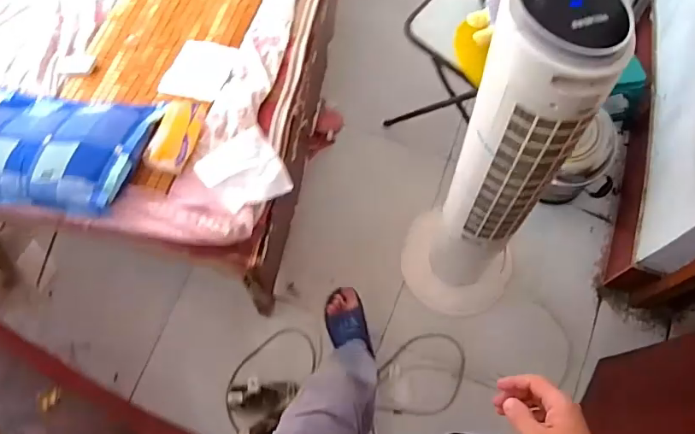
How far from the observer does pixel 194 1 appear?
4.480ft

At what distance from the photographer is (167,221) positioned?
3.493 ft

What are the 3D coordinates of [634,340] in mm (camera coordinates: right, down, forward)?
(883, 369, 1401)

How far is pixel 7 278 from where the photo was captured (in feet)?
4.939

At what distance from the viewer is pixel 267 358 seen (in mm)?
1403

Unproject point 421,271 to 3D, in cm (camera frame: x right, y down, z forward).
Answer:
(21.3, 15.7, 149.9)

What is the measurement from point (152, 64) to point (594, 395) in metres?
1.521

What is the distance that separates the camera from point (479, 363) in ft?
4.600

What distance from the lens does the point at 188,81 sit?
49.32 inches

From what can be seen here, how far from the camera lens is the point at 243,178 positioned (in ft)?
3.660

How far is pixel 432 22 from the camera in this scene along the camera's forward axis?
1.264 meters

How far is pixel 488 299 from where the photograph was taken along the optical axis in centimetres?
147.1

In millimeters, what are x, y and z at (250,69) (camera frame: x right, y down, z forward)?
(-235, -367, 1258)

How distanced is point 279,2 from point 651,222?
3.796ft
